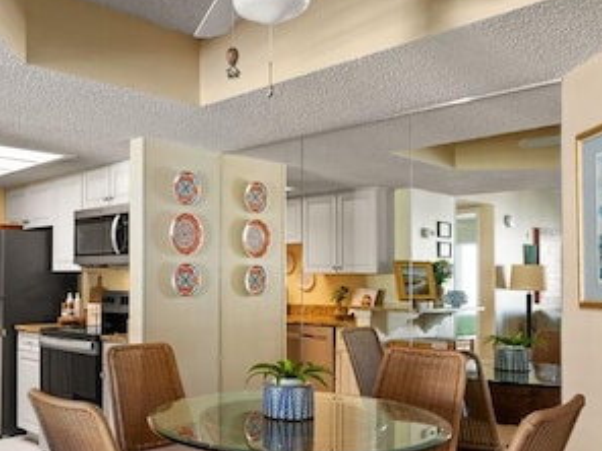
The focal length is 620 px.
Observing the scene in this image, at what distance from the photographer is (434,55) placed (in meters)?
2.72

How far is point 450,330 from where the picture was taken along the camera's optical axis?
3424mm

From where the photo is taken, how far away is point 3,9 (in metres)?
2.34

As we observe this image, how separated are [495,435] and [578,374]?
63 centimetres

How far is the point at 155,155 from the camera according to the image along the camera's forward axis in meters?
3.75

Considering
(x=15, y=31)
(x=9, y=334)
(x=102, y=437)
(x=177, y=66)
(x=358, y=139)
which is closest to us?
(x=102, y=437)

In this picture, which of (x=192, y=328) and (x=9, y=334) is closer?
(x=192, y=328)

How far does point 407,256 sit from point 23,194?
3.67 m

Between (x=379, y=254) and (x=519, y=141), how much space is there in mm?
959

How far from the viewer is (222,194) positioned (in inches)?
165

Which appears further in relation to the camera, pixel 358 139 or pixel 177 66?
pixel 358 139

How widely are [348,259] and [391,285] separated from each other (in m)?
0.40

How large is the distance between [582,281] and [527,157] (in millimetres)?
842

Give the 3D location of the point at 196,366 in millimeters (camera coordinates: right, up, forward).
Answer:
(-677, -910, 3830)

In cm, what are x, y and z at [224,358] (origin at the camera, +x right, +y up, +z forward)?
(-52, -90, 405)

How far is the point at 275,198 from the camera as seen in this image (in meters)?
4.43

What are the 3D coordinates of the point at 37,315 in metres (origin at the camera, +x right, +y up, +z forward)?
(-2.26, -0.76, 4.93)

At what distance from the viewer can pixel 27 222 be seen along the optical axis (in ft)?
17.5

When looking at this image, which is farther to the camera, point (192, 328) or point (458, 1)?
point (192, 328)

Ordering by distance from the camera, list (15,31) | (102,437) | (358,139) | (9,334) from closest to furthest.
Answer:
(102,437)
(15,31)
(358,139)
(9,334)

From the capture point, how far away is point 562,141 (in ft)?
9.69

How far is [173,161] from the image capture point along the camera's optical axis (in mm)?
3864

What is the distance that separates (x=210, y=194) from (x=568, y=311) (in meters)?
2.22
